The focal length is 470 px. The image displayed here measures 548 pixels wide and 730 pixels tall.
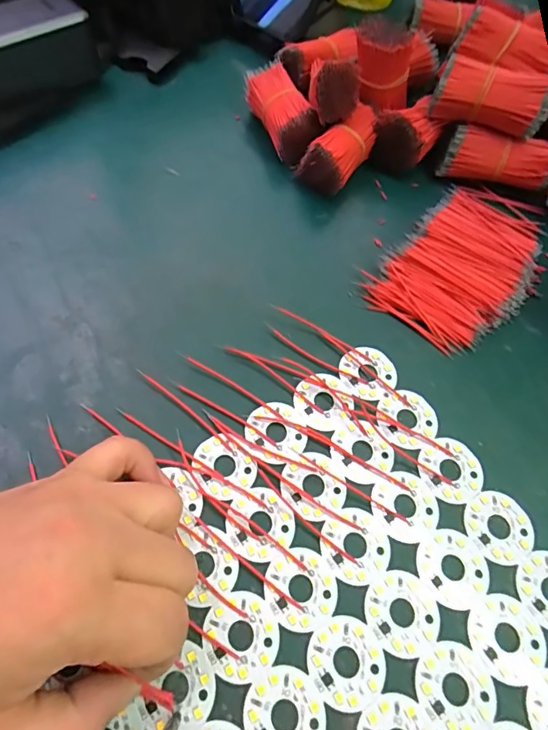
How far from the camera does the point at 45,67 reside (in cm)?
31.4

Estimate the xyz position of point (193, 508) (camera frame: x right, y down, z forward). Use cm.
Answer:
(-3.8, 6.6, 22.4)

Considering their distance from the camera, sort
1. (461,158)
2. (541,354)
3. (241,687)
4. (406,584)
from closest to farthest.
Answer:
(241,687) < (406,584) < (541,354) < (461,158)

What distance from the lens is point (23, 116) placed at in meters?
0.321

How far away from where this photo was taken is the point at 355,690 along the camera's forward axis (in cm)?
20.3

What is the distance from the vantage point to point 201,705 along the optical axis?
7.68 inches

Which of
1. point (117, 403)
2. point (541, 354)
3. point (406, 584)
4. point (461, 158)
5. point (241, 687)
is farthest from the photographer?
point (461, 158)

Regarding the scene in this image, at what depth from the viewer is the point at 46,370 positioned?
0.246m

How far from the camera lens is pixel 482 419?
10.25 inches

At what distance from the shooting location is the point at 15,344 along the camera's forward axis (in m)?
0.251

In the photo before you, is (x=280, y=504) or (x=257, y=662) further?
(x=280, y=504)

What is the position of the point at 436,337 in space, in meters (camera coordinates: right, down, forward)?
(0.093, -0.017, 0.278)

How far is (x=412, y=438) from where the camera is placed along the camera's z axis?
250mm

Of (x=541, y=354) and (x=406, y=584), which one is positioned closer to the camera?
(x=406, y=584)

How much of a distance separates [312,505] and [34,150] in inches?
11.96

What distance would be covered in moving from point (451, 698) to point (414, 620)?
28mm

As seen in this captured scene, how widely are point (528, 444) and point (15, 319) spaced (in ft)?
0.935

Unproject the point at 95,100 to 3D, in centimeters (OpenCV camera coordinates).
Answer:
(-14.1, -20.9, 34.4)

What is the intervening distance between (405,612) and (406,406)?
0.094 m

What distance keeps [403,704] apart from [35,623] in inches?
5.70

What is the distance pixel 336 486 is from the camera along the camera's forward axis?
235mm

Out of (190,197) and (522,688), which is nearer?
(522,688)

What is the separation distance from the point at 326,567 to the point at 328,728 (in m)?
0.054
